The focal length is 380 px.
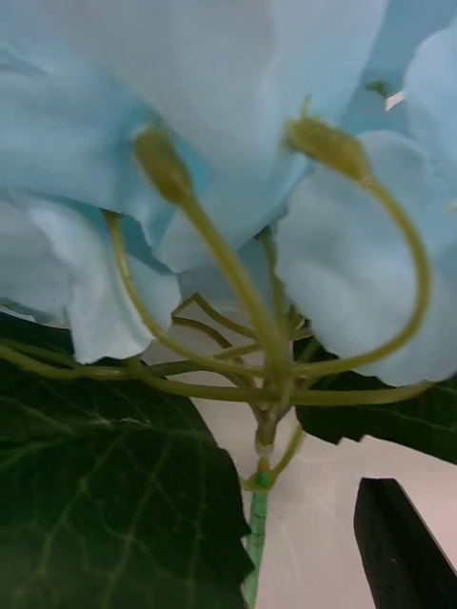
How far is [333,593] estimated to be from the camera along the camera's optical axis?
0.130m

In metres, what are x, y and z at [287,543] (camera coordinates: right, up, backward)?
(0.022, -0.082, -0.127)

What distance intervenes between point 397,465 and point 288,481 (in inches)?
1.48

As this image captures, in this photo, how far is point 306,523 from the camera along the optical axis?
127mm

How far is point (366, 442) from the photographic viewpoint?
126 millimetres

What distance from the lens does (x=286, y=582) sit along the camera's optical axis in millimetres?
129

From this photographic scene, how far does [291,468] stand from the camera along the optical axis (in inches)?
4.91

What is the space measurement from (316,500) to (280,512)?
0.013 metres

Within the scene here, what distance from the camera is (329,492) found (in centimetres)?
12.6

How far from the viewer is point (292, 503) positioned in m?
0.126

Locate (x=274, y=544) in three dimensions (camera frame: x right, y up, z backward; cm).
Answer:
(1.7, -8.2, -12.7)

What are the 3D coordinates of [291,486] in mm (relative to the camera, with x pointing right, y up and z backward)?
(23, -61, -125)

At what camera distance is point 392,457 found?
0.415ft

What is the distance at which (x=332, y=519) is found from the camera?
0.127 metres
